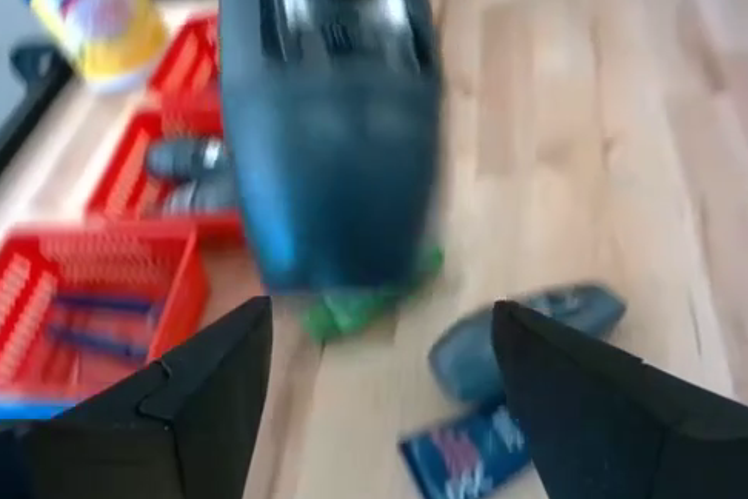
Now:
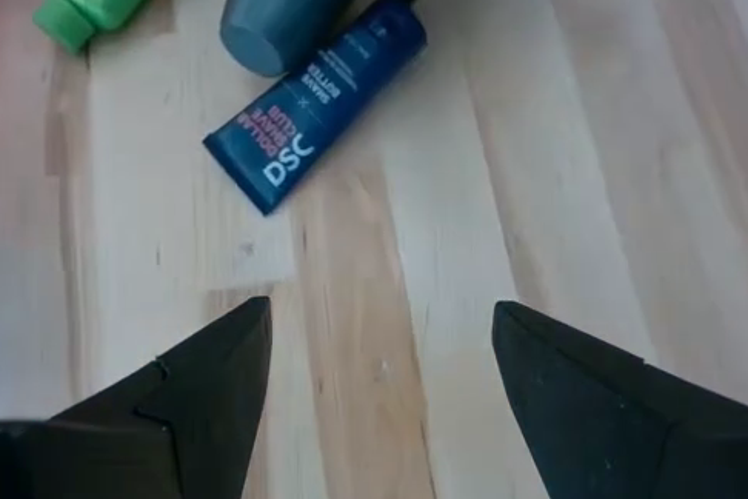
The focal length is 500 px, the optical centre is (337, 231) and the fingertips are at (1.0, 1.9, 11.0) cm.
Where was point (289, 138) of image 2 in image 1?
[473, 463]
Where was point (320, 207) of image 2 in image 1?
out of view
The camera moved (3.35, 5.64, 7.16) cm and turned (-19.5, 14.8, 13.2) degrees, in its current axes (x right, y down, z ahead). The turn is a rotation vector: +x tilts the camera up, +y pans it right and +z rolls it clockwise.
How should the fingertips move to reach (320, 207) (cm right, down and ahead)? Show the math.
In image 1: out of view, so can't triangulate
Depth ≈ 21.5 cm
Right of the camera = (x - centre x) * depth / focal length = (320 - 337) * 21.5 / 500 = -0.7 cm
Down from the camera = (y - centre y) * depth / focal length = (207 - 231) * 21.5 / 500 = -1.0 cm
From the fingertips = (right, down, depth) - fingertips = (-0.7, -1.0, 21.5) - (1.0, 1.9, 11.0) = (-1.7, -2.9, 10.5) cm
Between the fingers? no
